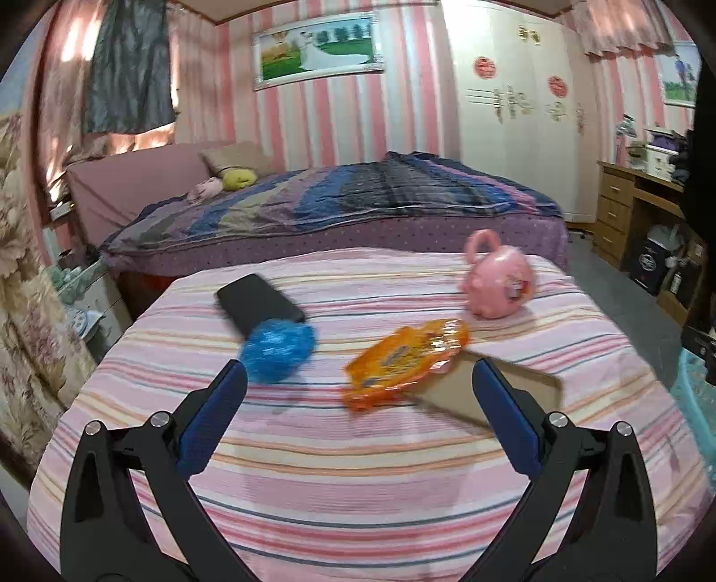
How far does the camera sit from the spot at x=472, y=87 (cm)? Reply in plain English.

About 162.6 cm.

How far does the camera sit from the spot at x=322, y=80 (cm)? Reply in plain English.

About 216.3 cm.

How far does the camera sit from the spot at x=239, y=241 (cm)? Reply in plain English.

About 87.1 cm.

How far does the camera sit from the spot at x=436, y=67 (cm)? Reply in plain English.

About 201.7 cm.

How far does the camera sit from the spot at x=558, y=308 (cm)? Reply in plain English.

About 28.4 cm.

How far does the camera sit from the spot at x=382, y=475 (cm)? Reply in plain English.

About 15.8 cm.

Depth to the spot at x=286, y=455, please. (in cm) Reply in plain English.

Approximately 17.6 cm.

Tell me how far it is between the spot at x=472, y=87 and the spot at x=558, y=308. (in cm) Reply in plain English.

Around 216.7 cm.

